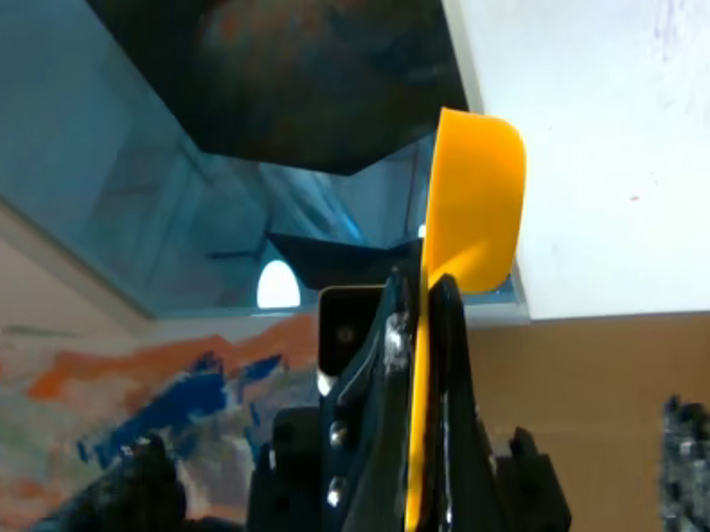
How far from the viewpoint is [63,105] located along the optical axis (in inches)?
47.00

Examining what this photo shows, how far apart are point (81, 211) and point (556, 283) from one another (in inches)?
41.46

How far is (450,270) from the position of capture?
6.72 inches

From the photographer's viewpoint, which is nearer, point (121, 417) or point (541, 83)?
point (541, 83)

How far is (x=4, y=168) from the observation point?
1.229 meters

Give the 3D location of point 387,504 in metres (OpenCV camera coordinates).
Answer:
(0.008, 0.057, 0.141)

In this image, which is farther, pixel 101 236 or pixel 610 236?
pixel 101 236

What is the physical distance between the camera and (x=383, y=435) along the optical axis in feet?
0.464

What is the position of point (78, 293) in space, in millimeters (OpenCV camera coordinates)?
(-629, 63, 1380)

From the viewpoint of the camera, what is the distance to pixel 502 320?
1168mm

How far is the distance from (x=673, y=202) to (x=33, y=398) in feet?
4.642

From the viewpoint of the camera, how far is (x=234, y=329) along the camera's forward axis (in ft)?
4.340

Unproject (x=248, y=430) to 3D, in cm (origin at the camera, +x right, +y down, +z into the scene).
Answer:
(-20.7, 32.6, 117.6)

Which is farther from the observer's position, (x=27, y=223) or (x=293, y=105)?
(x=27, y=223)

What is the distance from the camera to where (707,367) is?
97.8 cm

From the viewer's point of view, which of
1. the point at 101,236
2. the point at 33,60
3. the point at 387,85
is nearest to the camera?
the point at 387,85

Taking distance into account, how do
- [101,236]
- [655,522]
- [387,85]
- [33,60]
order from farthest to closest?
[101,236]
[33,60]
[655,522]
[387,85]

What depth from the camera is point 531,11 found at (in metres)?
0.597

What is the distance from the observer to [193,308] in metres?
1.398

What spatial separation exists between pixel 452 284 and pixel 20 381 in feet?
5.179

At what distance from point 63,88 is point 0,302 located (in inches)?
23.82

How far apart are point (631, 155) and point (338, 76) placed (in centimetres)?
42.2

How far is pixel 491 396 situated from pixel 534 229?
1.195ft
